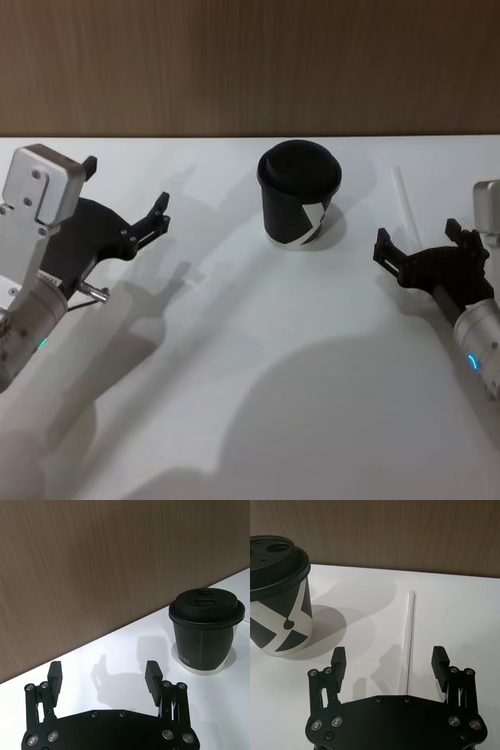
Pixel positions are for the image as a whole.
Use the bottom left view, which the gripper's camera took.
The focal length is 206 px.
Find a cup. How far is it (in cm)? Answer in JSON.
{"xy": [206, 631], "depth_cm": 24.2}
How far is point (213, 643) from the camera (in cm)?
25.3
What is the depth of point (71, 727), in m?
0.112
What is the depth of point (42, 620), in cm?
36.4
